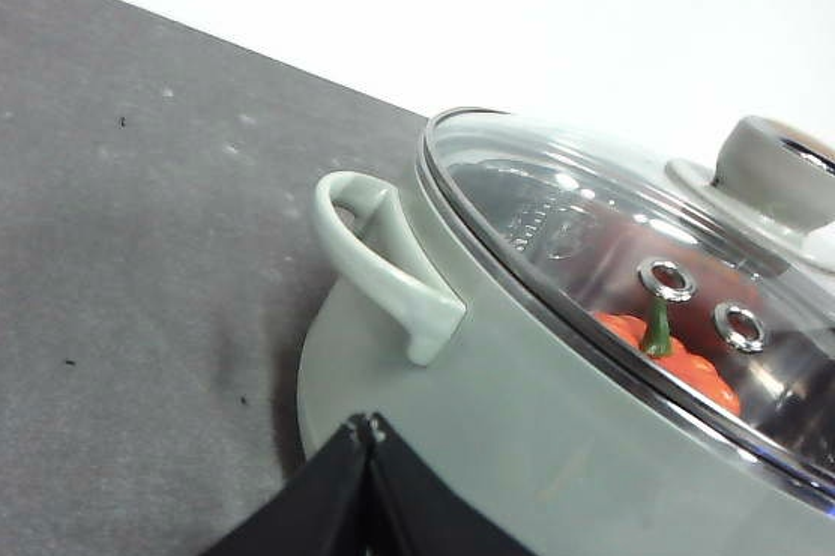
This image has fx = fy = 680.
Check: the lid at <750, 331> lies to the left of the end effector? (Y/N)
N
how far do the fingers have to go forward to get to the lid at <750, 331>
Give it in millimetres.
158 millimetres
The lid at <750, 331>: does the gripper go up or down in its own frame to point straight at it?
down
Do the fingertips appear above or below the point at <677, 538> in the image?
above
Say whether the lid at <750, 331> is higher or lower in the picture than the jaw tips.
higher
